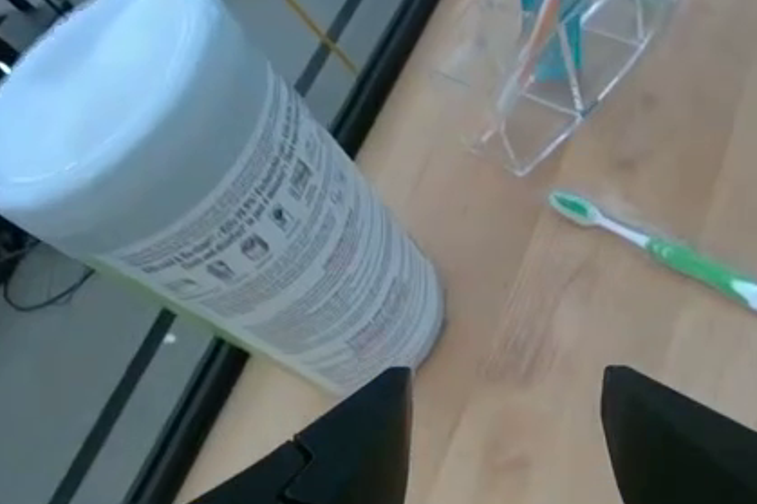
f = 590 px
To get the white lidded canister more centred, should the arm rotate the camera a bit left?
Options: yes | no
yes
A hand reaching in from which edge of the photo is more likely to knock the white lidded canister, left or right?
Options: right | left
left
